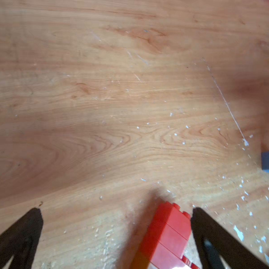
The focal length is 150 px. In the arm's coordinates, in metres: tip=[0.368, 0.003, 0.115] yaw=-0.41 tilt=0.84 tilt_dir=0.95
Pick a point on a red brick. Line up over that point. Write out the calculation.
Red brick: at (168, 232)
Going straight down, the gripper lands at: (97, 202)
Error right in the image ≈ 0.075 m
Error up in the image ≈ -0.029 m
Image right, in the arm's axes = (cos(yaw), sin(yaw)) = (cos(-0.41), sin(-0.41)) = (0.917, -0.399)
Image up, in the arm's axes = (-sin(yaw), cos(yaw)) = (0.399, 0.917)
Move = error right × image right + error up × image up = 0.075 × (0.917, -0.399) + (-0.029) × (0.399, 0.917) = (0.057, -0.057) m
New position = tip + move = (0.368, 0.003) + (0.057, -0.057) = (0.425, -0.054) m
Length of the move = √(0.057² + (-0.057)²) = 0.081 m
Lined up before the move (within 0.02 m)? 0.081 ≥ 0.02, so no
